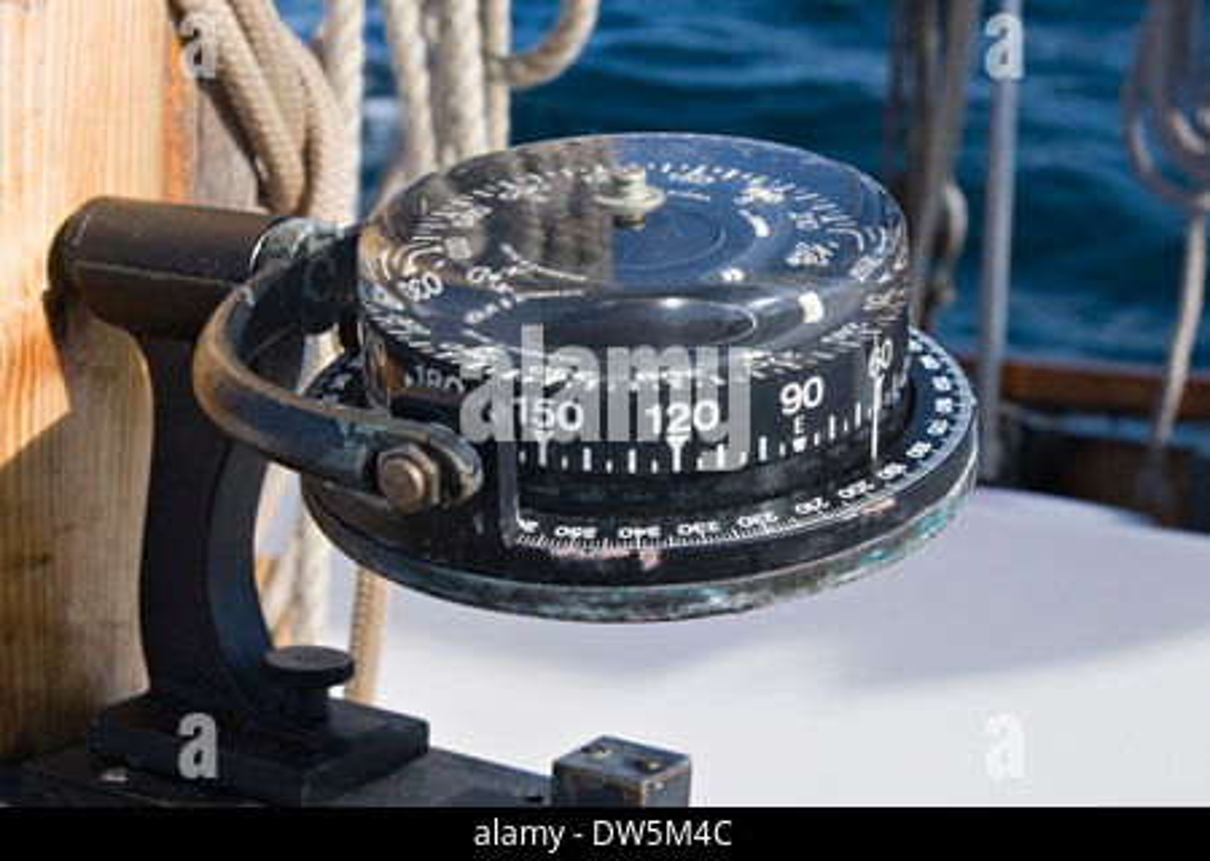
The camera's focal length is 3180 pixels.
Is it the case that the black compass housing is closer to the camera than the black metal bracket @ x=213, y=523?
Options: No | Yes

Yes

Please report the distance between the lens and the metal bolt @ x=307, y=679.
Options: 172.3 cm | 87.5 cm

87.5 cm

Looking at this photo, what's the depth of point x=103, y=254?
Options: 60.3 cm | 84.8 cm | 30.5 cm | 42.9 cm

84.8 cm

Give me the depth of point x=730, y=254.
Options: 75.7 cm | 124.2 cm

75.7 cm

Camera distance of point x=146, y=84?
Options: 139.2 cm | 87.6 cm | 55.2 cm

87.6 cm

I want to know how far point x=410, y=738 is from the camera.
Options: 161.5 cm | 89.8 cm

89.8 cm

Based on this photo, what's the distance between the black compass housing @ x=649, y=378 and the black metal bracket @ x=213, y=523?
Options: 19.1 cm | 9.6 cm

19.1 cm

